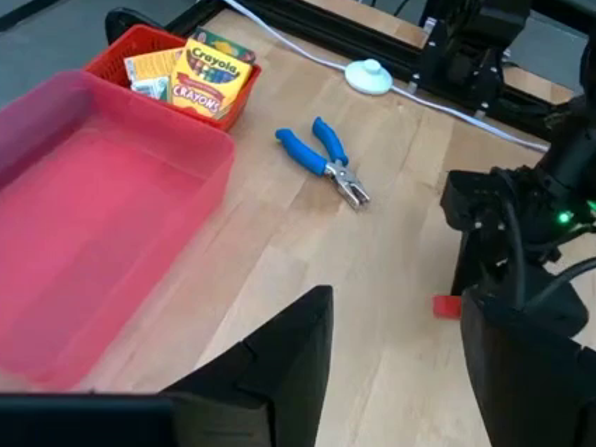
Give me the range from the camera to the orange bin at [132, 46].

Approx. 534 mm.

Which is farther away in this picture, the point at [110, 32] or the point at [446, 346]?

The point at [110, 32].

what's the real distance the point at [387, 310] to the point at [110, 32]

Approx. 484 mm.

